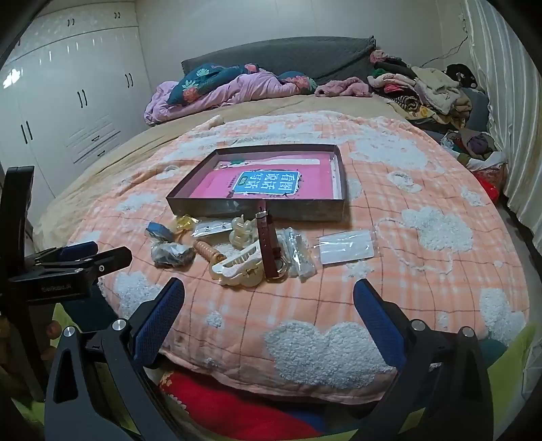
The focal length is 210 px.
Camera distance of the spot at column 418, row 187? Around 0.333m
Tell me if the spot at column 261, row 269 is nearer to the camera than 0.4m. Yes
